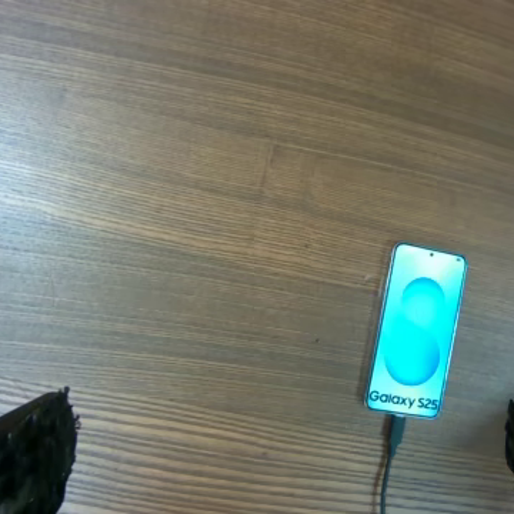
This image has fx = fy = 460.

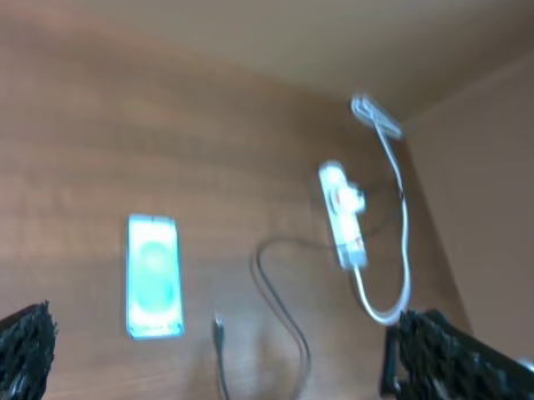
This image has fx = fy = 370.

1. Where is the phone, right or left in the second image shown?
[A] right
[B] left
B
